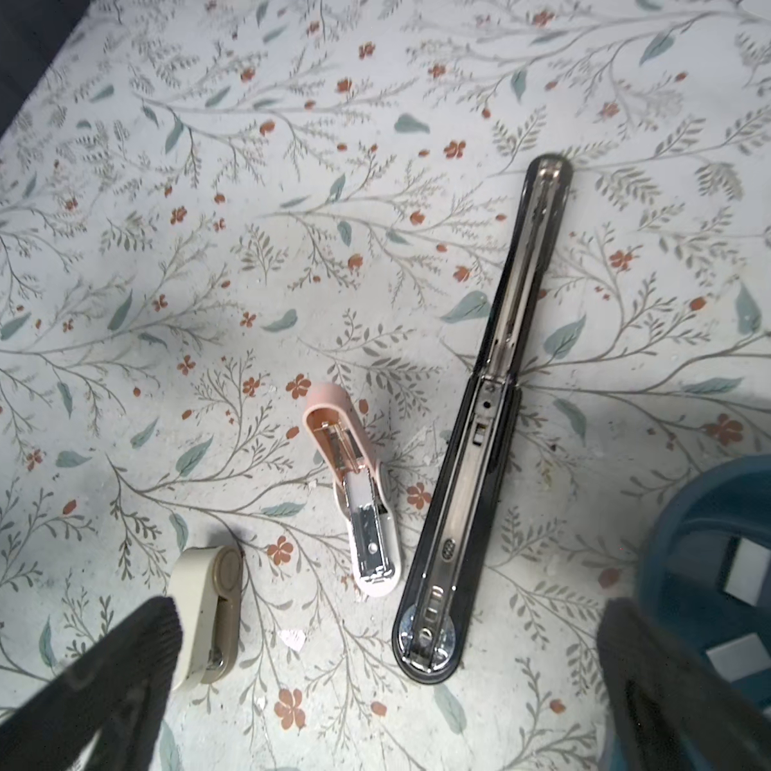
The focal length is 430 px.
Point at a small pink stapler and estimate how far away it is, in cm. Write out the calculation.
Location: (333, 424)
Endpoints: (322, 384), (390, 591)
Span in pixels = sqrt((390 - 322)^2 + (591 - 384)^2) = 218 px
True span ≈ 11.4 cm
Distance from the camera = focal length * true span / span in pixels = 430 * 11.4 / 218 = 22.5 cm
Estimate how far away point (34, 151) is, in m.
0.451
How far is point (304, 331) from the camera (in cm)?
30.4
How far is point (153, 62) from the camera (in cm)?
45.4
